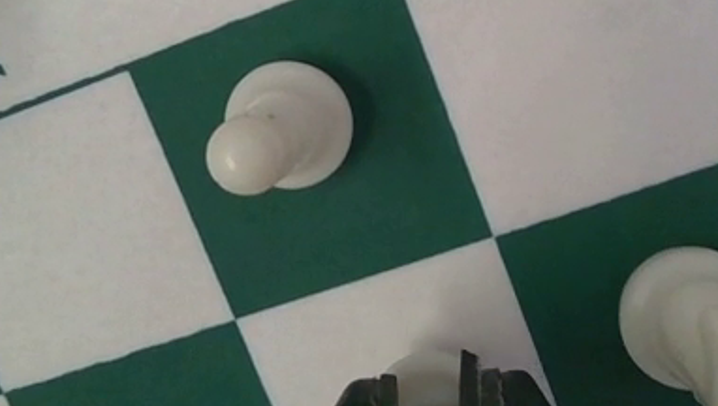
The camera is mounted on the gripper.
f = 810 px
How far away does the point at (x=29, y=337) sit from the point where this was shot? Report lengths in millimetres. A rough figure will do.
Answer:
That's 119 mm.
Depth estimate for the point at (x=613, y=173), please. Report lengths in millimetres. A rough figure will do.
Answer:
100 mm, roughly.
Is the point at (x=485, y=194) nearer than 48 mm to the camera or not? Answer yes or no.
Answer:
no
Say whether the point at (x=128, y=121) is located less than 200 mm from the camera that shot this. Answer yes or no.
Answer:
yes
